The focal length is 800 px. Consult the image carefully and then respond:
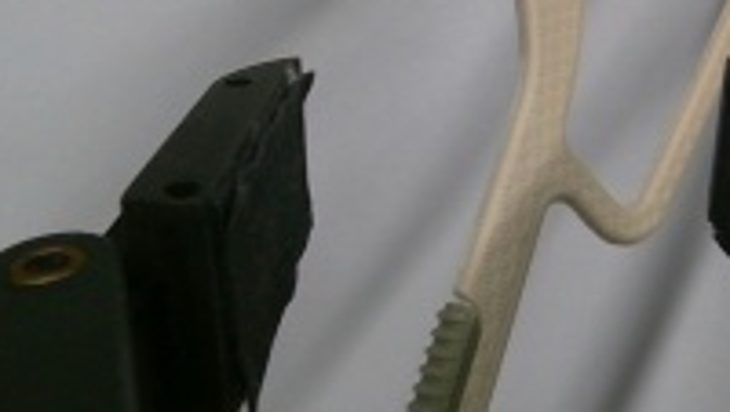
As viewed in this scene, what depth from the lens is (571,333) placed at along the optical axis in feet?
0.664

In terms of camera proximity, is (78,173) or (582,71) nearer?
(78,173)

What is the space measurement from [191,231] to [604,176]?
6.51 inches

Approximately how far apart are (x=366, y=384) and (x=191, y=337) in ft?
0.371

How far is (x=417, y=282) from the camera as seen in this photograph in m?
0.201

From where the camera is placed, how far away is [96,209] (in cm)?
19.6

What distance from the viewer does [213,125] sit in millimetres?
90

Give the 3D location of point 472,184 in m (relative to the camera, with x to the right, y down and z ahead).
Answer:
(0.029, -0.006, 0.213)

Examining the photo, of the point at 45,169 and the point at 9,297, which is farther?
the point at 45,169

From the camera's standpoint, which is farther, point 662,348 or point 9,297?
point 662,348

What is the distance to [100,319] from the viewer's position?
2.75 inches

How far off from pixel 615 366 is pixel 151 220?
0.154 meters

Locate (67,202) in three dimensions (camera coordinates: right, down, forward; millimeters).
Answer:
(-68, -2, 195)

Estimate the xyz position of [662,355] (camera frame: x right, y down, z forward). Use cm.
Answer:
(7.8, 3.9, 20.4)

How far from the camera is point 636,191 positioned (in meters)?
0.220

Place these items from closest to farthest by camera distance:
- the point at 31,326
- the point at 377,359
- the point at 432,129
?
the point at 31,326 → the point at 377,359 → the point at 432,129

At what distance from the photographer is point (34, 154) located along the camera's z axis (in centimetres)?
19.8

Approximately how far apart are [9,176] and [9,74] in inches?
1.08

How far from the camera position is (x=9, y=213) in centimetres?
19.3

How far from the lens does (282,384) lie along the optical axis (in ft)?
0.615

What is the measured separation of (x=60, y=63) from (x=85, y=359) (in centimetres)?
15.9

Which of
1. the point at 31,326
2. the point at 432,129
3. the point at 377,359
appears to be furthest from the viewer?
the point at 432,129
